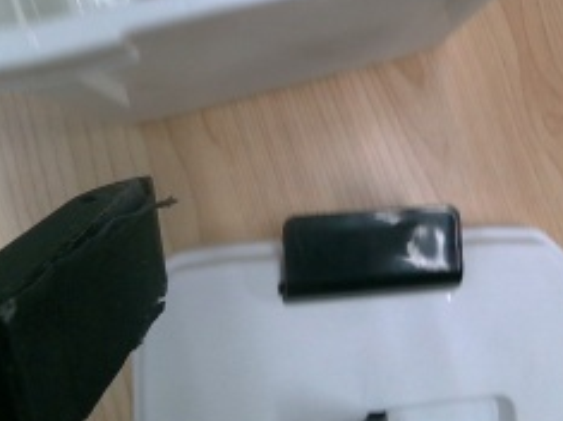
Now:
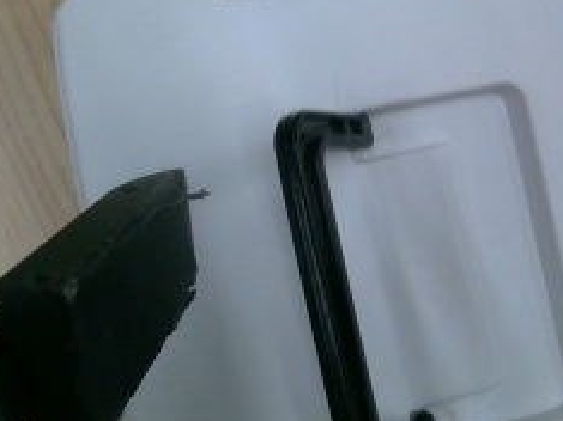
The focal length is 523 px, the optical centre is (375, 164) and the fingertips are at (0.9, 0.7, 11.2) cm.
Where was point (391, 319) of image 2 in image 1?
out of view
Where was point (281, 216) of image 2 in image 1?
out of view
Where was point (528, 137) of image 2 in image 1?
out of view
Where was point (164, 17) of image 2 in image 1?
[232, 318]
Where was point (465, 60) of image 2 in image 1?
[472, 374]
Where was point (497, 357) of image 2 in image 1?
out of view
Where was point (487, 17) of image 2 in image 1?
[494, 339]
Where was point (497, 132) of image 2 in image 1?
out of view
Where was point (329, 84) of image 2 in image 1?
[358, 384]
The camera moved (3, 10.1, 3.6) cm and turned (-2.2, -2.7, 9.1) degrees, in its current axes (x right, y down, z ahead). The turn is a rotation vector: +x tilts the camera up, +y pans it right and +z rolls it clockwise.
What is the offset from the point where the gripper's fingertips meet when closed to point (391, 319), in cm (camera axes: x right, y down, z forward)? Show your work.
Same point in image 1: out of view, so can't triangulate
Depth by eye ≈ 16.5 cm
Right of the camera = (x - centre x) × depth / focal length = (391 - 375) × 16.5 / 523 = 0.5 cm
Down from the camera = (y - centre y) × depth / focal length = (319 - 164) × 16.5 / 523 = 4.9 cm
Offset = (right, down, depth) - fingertips = (0.5, 4.9, 16.5) - (0.9, 0.7, 11.2) = (-0.4, 4.2, 5.3) cm
If I closed now, would that point be between the fingertips? no
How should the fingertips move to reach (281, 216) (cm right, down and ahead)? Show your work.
Same point in image 1: out of view, so can't triangulate
Depth by eye ≈ 16.0 cm
Right of the camera = (x - centre x) × depth / focal length = (281 - 375) × 16.0 / 523 = -2.9 cm
Down from the camera = (y - centre y) × depth / focal length = (216 - 164) × 16.0 / 523 = 1.6 cm
Offset = (right, down, depth) - fingertips = (-2.9, 1.6, 16.0) - (0.9, 0.7, 11.2) = (-3.8, 0.9, 4.8) cm
If I closed now, would that point be between the fingertips? no
